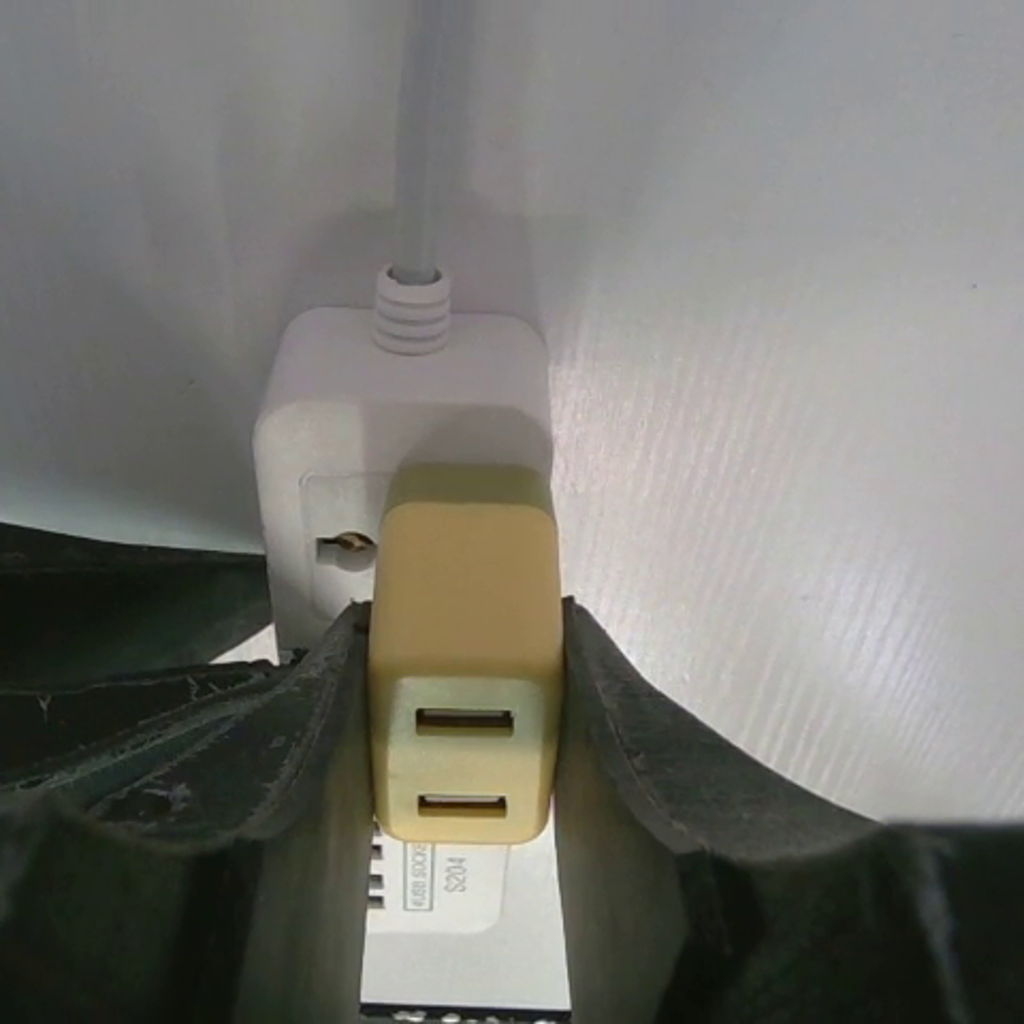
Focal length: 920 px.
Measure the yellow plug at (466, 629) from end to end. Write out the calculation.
True span ≈ 5.6 cm
Edges: (466, 466), (466, 841)
Span in pixels = 841 − 466 = 375 px
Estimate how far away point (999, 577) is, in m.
0.204
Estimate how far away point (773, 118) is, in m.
0.145
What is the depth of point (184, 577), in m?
0.167
